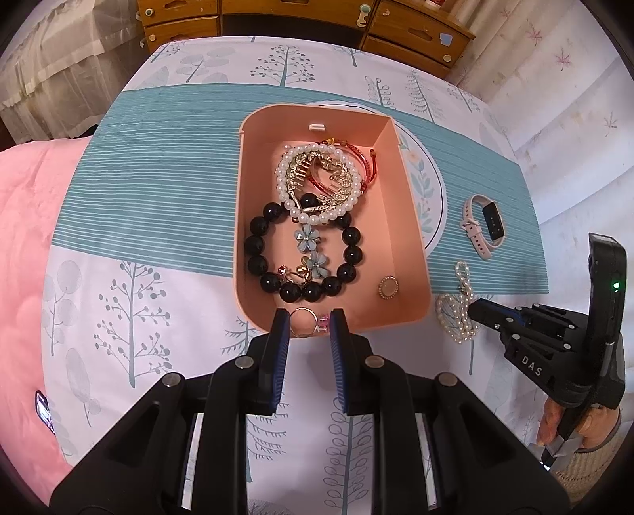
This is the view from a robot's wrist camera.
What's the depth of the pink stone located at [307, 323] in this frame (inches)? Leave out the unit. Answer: 6.6
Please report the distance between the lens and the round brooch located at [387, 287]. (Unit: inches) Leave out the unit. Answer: 7.1
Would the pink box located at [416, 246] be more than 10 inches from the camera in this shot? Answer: no
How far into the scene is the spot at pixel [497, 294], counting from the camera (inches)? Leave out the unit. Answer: 8.0
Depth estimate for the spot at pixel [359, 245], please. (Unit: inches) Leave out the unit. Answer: 7.5
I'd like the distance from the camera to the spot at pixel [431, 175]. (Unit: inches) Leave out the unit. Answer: 9.0
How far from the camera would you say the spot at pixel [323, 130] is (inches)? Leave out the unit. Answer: 7.5
